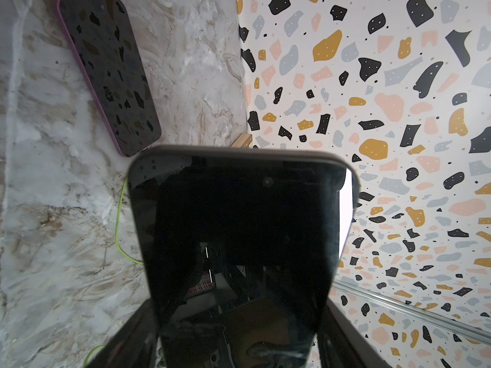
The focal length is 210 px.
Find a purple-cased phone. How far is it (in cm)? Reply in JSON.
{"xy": [94, 21], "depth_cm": 20.0}
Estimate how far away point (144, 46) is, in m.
0.260
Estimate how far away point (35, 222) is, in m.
0.198
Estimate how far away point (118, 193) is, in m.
0.270
